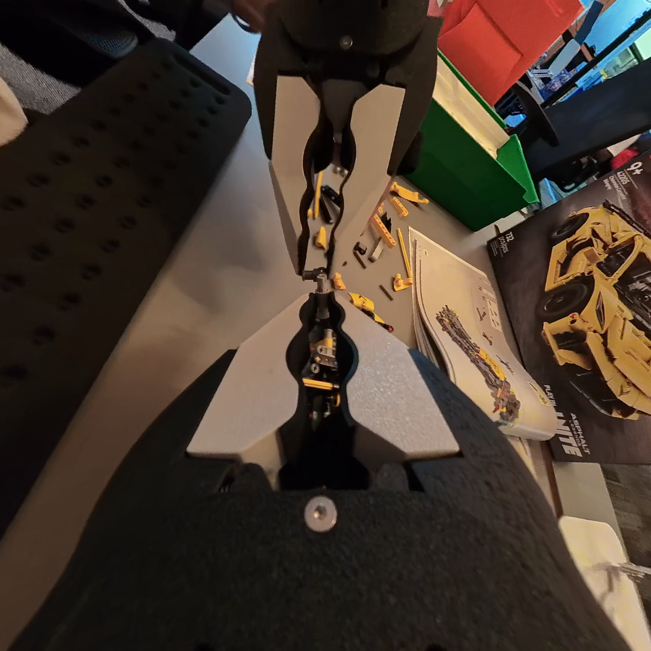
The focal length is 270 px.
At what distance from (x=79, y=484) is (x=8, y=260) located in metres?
0.122

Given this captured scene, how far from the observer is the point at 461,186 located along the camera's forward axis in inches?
17.55

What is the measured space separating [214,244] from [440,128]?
1.167 ft

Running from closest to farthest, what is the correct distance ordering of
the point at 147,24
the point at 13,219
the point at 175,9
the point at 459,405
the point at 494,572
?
the point at 494,572 → the point at 459,405 → the point at 13,219 → the point at 175,9 → the point at 147,24

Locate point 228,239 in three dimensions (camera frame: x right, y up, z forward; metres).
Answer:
(-0.085, 0.075, 0.239)

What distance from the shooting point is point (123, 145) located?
0.644ft

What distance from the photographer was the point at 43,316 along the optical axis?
14.1 cm

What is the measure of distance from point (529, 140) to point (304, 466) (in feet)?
3.891

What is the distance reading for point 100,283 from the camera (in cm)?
16.1

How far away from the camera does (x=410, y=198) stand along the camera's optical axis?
432 mm

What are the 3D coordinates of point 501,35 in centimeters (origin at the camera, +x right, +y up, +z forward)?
(44.0, 72.6, 68.4)

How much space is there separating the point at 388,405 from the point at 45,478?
0.575ft

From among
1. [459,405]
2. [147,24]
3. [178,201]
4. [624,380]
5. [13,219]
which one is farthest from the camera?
[147,24]

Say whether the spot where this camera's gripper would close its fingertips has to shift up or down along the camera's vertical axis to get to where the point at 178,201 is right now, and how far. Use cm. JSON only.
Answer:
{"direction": "up", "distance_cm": 7.9}

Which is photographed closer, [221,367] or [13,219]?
[221,367]

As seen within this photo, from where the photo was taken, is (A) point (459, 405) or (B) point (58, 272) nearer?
(A) point (459, 405)

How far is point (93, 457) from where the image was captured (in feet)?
0.480

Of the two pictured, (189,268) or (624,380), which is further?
(624,380)

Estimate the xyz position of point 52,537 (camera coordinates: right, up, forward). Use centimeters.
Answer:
(-12.9, -10.1, 13.0)

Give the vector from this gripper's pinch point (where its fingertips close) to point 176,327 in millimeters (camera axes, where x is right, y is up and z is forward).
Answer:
(-104, -16, 39)

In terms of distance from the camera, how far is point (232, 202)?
25.5cm

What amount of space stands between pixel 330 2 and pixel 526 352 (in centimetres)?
47.6

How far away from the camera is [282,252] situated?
0.265 m

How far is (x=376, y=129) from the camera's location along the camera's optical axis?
14.2 cm

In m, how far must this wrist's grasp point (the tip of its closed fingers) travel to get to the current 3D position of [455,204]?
0.446

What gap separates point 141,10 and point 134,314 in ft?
3.547

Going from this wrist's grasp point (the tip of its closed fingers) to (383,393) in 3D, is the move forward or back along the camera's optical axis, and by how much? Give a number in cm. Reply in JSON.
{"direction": "back", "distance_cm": 7.4}
